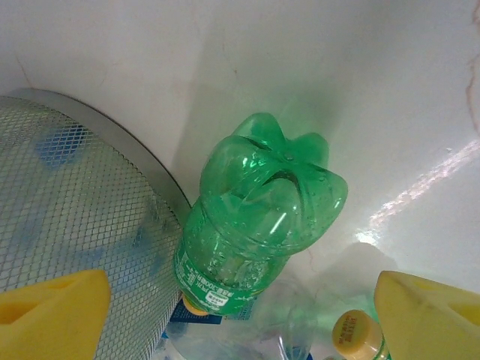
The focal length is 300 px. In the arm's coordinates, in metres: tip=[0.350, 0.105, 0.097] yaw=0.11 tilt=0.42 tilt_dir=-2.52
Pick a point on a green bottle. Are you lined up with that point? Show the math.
Green bottle: pixel (271, 199)
Where the gripper would land: (272, 218)
Error right in the image ≈ -0.001 m
Error up in the image ≈ 0.007 m
Image right, in the arm's axes = (cos(yaw), sin(yaw)) = (cos(0.11), sin(0.11)) = (0.994, 0.110)
Image up, in the arm's axes = (-sin(yaw), cos(yaw)) = (-0.110, 0.994)
Move = error right × image right + error up × image up = -0.001 × (0.994, 0.110) + 0.007 × (-0.110, 0.994) = (-0.002, 0.007) m
Target = tip + move = (0.350, 0.105) + (-0.002, 0.007) = (0.348, 0.112) m
Distance to move = √((-0.002)² + 0.007²) = 0.007 m
Lined up (within 0.02 m)? 0.007 < 0.02, so yes
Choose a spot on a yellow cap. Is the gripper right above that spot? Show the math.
Yellow cap: pixel (357, 337)
Where the gripper would land: (272, 218)
Error right in the image ≈ 0.056 m
Error up in the image ≈ -0.099 m
Image right, in the arm's axes = (cos(yaw), sin(yaw)) = (cos(0.11), sin(0.11)) = (0.994, 0.110)
Image up, in the arm's axes = (-sin(yaw), cos(yaw)) = (-0.110, 0.994)
Move = error right × image right + error up × image up = 0.056 × (0.994, 0.110) + (-0.099) × (-0.110, 0.994) = (0.067, -0.092) m
Target = tip + move = (0.350, 0.105) + (0.067, -0.092) = (0.417, 0.013) m
Distance to move = √(0.067² + (-0.092)²) = 0.114 m
Lined up (within 0.02 m)? 0.114 ≥ 0.02, so no
